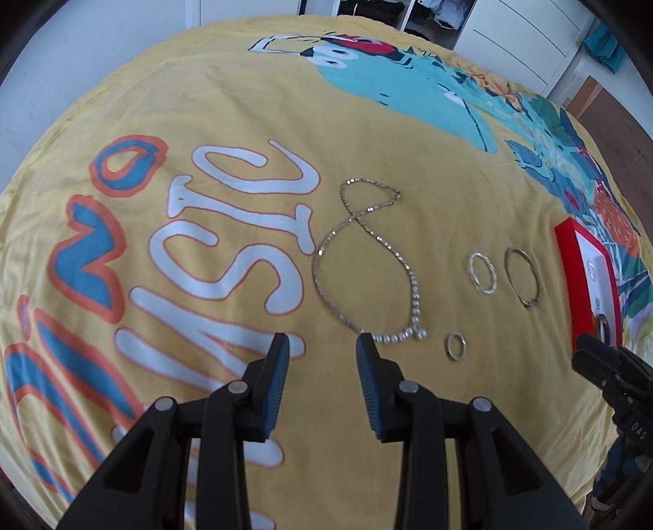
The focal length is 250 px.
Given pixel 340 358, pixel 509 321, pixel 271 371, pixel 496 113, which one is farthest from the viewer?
pixel 496 113

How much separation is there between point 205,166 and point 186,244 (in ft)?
0.24

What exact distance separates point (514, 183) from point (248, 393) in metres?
0.40

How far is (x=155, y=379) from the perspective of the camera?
10.9cm

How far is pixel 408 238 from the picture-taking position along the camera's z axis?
7.49 inches

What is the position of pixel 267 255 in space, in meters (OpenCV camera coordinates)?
(-0.037, -0.013, 0.160)

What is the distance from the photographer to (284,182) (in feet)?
0.61

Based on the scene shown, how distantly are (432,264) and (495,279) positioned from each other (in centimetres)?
7.6

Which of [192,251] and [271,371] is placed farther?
[192,251]

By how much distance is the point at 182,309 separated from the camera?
0.13 metres

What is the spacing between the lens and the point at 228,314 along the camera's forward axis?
0.14 metres

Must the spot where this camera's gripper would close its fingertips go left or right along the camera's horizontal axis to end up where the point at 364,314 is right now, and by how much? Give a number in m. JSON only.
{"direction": "right", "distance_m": 0.027}

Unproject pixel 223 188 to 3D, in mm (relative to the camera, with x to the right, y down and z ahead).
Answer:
(-76, -65, 171)

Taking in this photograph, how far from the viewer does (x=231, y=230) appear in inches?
6.31

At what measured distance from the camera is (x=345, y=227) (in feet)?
0.60

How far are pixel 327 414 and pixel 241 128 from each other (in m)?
0.24

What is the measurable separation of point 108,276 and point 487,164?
0.42m

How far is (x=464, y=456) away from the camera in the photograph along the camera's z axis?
0.05 metres

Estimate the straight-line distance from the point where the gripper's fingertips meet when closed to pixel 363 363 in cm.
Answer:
3.5

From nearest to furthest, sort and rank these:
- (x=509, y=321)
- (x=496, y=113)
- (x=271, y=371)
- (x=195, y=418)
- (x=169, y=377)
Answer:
1. (x=195, y=418)
2. (x=271, y=371)
3. (x=169, y=377)
4. (x=509, y=321)
5. (x=496, y=113)

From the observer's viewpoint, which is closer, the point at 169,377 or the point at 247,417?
the point at 247,417

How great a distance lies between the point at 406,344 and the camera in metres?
0.15

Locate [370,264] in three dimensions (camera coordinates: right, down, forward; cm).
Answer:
(3.3, -0.7, 17.4)

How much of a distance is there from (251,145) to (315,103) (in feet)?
0.37

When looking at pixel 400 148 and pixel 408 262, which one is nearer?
pixel 408 262

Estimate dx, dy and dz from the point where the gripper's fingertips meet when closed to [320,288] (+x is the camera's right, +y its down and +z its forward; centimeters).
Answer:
(-0.1, -2.6, 2.9)

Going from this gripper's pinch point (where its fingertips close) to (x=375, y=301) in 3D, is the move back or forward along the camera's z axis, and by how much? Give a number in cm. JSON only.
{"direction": "forward", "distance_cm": 3.3}
